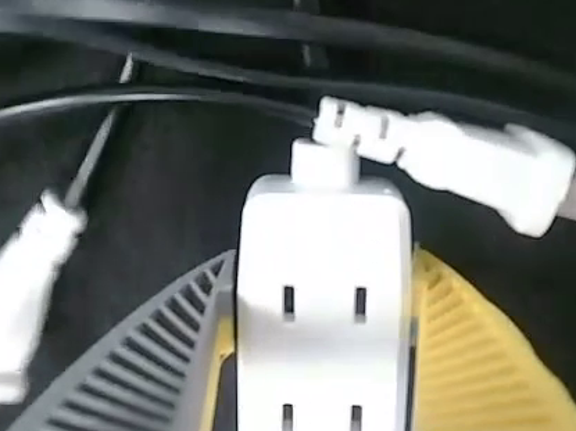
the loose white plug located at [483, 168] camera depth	9.4 centimeters
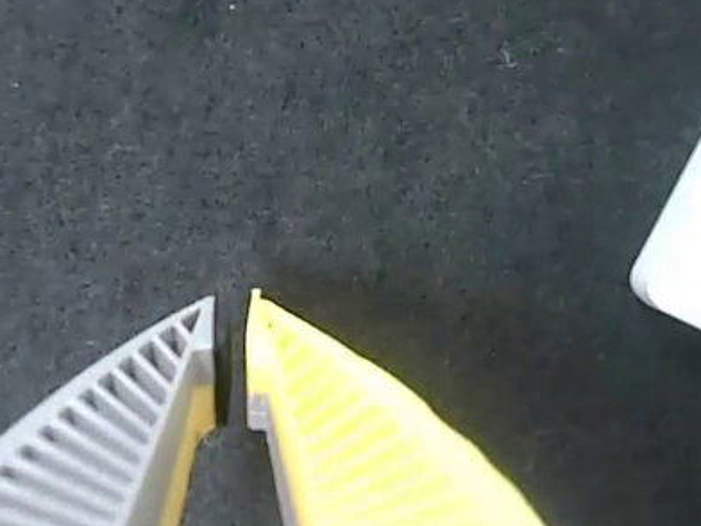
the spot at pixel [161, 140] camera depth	13.4 centimeters
